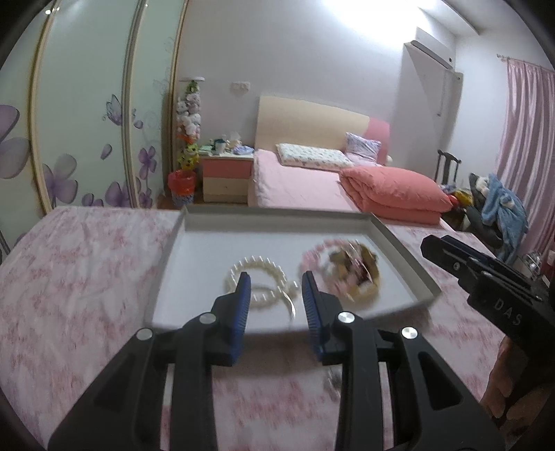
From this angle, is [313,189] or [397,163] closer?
[313,189]

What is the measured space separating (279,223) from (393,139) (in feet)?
8.134

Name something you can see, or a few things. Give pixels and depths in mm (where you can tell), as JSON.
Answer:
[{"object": "white pearl bracelet", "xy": [255, 259]}, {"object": "bedside cabinet", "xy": [227, 177], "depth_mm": 1817}, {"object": "pink bed", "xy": [305, 183], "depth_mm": 1405}, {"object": "thin silver bangle", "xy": [290, 305]}, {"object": "shallow grey tray", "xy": [398, 247], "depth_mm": 292}]

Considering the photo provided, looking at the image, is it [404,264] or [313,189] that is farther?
[313,189]

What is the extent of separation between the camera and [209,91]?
1674 mm

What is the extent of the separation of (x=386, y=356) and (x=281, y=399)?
120 mm

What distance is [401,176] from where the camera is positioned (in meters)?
1.144

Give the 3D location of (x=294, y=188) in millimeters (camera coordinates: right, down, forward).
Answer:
(107, -238, 1317)

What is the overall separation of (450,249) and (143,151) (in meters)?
1.768

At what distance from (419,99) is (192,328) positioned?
3008 mm

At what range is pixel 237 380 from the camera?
0.137 metres

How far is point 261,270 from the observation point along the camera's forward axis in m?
0.254

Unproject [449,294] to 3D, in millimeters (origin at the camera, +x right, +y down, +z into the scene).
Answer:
(271, 107, 240)

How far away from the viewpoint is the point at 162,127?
1.617 metres

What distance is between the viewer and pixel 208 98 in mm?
1712

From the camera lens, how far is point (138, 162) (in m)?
1.284

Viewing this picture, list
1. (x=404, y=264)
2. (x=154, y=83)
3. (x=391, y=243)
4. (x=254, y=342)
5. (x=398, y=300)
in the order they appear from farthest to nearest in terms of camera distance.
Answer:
1. (x=154, y=83)
2. (x=391, y=243)
3. (x=404, y=264)
4. (x=398, y=300)
5. (x=254, y=342)

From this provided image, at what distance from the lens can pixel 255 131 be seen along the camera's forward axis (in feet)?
6.375
